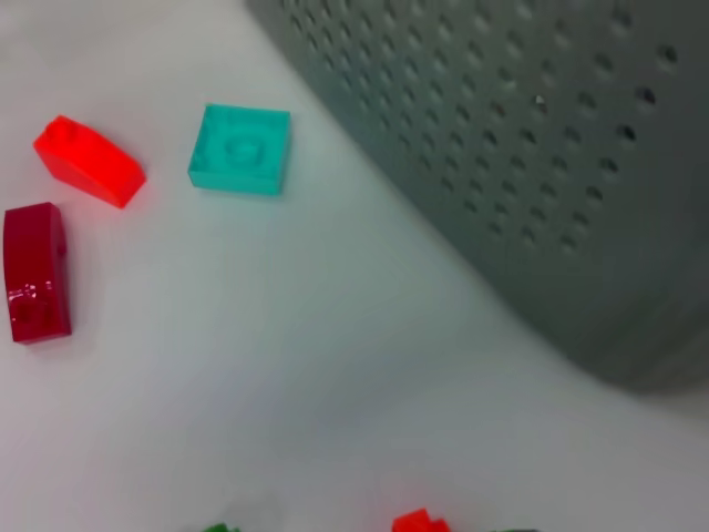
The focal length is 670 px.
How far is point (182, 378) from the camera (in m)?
0.21
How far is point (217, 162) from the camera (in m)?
0.24
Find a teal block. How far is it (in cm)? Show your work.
Pixel: (240, 150)
Endpoints: (236, 191), (244, 108)
Apparent size = sqrt((244 - 236)**2 + (191 - 108)**2) = 83 px
True size ~ 3.2 cm
Distance = focal length * true size / apparent size = 670 * 3.2 / 83 = 25.8 cm
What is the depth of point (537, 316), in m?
0.20
